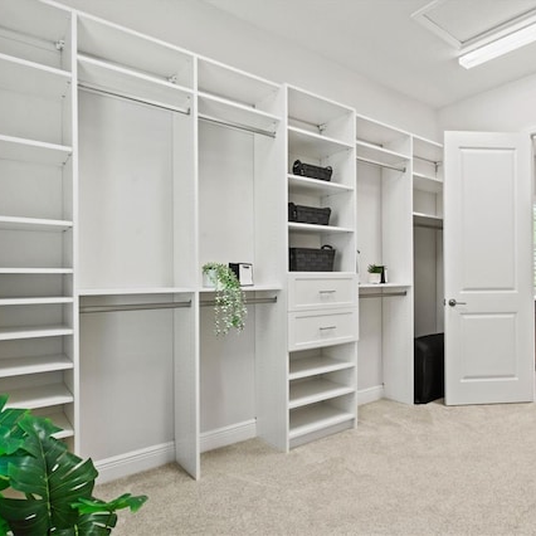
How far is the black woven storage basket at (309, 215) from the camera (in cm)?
290.1
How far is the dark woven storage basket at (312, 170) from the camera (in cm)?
292.8
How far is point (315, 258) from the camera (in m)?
2.86
